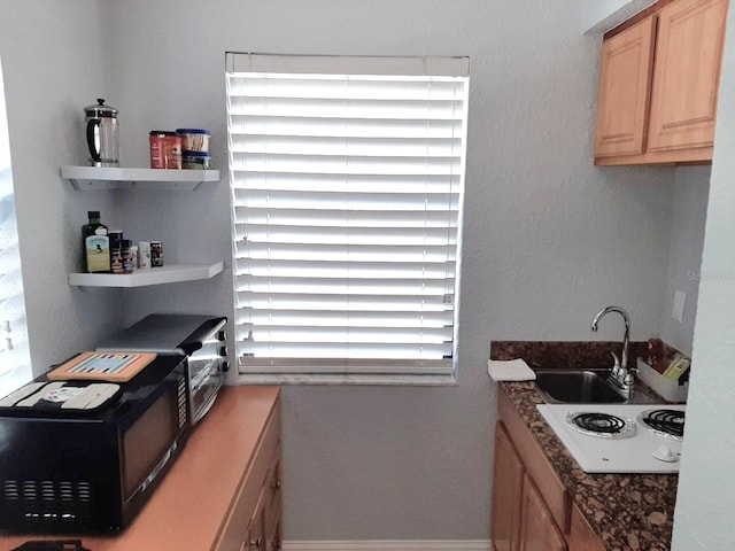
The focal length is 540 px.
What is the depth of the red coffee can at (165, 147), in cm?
201.4
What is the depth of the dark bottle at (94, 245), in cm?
192.5
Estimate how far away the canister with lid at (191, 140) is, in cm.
205.1
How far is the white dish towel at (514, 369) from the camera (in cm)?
225.0
